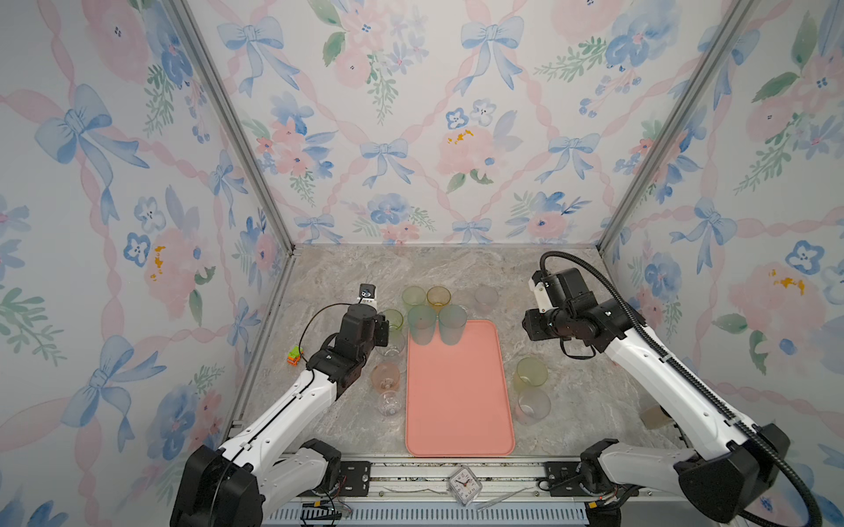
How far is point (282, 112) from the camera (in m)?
0.904
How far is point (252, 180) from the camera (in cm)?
101.8
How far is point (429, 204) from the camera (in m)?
1.153
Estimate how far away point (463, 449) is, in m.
0.789
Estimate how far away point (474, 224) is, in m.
1.225
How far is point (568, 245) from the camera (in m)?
1.287
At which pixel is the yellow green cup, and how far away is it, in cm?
(527, 375), 91.0 cm
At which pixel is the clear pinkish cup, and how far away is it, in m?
(532, 406), 0.845 m
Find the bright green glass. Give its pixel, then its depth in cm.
(394, 316), 96.5 cm
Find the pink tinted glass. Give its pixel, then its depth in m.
(385, 378), 0.907 m
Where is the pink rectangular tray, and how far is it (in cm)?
(457, 405), 85.8 cm
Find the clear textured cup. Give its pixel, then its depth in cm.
(487, 295), 100.9 cm
